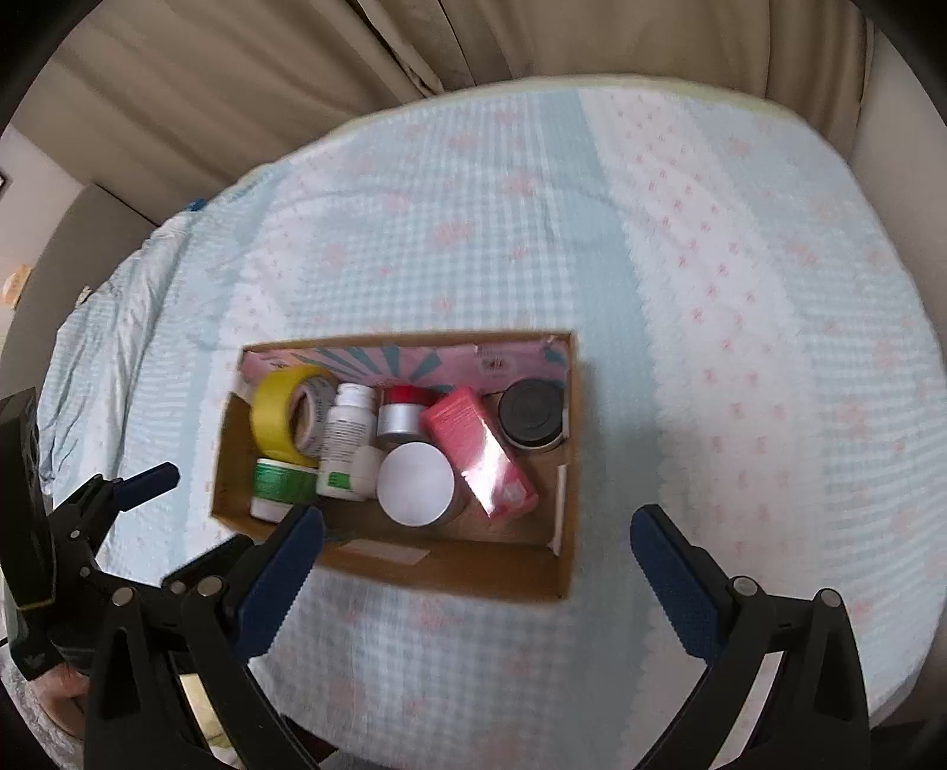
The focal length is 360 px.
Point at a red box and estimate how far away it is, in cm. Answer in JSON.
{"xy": [458, 423], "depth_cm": 27.0}
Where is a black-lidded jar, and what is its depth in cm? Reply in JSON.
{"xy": [531, 404], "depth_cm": 25.9}
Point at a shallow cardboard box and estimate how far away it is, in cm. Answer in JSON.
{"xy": [474, 557], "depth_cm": 24.1}
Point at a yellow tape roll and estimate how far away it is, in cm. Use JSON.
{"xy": [271, 413], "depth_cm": 26.8}
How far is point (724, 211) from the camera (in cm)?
28.8
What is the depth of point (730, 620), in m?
0.05
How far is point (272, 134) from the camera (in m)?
0.59
